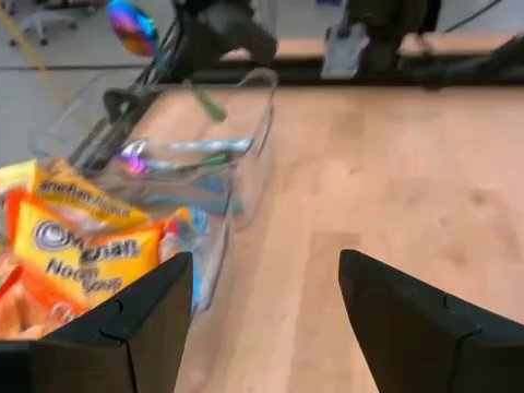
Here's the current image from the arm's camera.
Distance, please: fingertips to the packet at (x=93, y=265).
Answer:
The packet at (x=93, y=265) is 0.166 metres away.
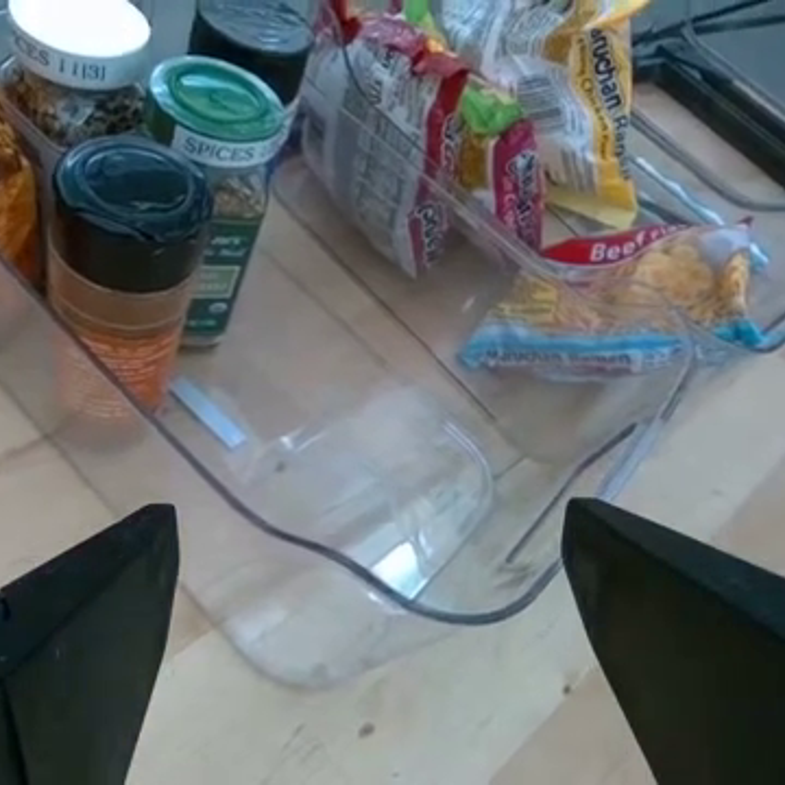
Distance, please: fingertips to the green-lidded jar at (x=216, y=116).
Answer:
The green-lidded jar at (x=216, y=116) is 0.159 metres away.
